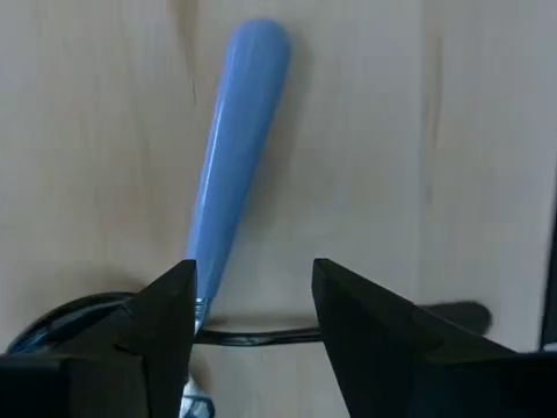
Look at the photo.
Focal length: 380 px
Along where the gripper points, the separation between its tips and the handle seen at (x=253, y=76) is 0.015 m.
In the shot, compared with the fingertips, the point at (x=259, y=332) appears lower.
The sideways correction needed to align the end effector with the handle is 0.002 m left.
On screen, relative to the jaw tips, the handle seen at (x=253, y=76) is higher.
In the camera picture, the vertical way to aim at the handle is up.
